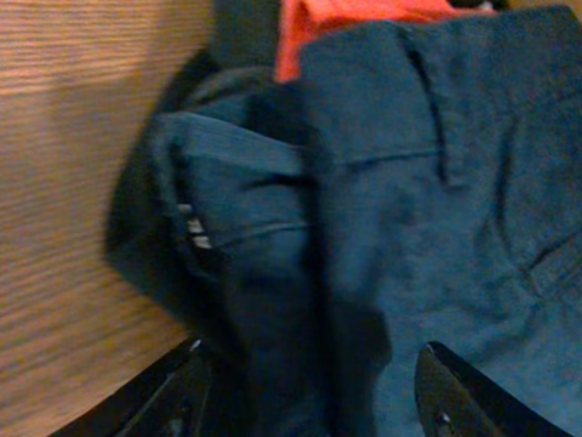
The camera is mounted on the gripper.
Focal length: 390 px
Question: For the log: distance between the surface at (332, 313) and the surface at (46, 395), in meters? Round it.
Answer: 0.09 meters

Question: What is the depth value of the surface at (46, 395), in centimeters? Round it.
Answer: 12 centimeters

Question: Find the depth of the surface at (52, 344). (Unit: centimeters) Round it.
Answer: 13 centimeters

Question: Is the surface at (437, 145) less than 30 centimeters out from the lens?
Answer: yes

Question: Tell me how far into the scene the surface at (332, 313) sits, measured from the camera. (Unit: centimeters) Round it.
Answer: 10 centimeters

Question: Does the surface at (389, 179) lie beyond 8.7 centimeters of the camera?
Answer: yes

